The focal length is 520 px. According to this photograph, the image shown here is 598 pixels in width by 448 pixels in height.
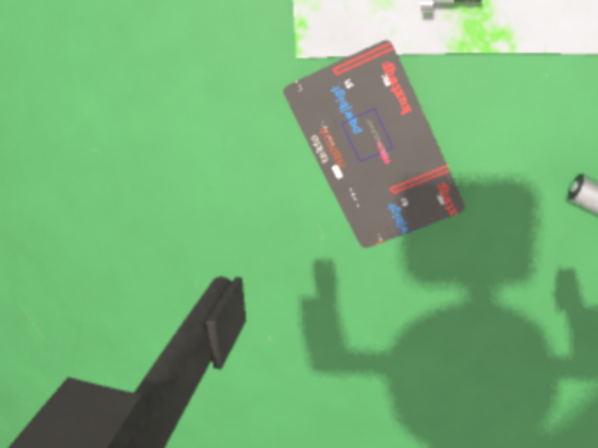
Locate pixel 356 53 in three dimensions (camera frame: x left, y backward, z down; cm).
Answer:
(-2.3, -21.2, -7.3)

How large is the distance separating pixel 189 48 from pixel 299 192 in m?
0.087

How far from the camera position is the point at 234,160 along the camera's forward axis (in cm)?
25.1

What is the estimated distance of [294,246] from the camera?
0.858 ft

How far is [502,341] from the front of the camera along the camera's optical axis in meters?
0.255

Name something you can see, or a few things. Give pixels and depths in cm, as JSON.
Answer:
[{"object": "card", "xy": [375, 144], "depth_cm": 22.6}]

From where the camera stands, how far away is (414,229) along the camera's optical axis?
0.781 ft

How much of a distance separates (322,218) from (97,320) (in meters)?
0.178

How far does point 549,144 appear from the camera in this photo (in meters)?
0.208

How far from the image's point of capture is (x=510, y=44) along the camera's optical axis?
0.193 m

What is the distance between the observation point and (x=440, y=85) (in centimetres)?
21.0

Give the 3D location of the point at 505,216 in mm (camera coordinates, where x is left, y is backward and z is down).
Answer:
(-95, -227, -2)

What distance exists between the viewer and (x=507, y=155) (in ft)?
0.705
